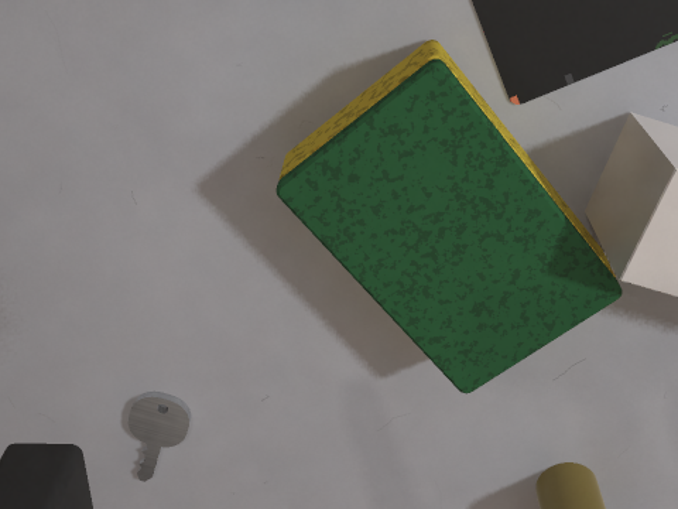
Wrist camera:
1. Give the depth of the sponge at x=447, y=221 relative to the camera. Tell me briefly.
About 24.7cm.
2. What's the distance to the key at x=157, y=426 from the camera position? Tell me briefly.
Somewhere near 31.5cm.
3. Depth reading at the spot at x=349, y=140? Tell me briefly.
The depth is 23.8cm.
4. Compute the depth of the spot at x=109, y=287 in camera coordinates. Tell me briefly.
Its depth is about 29.4cm.
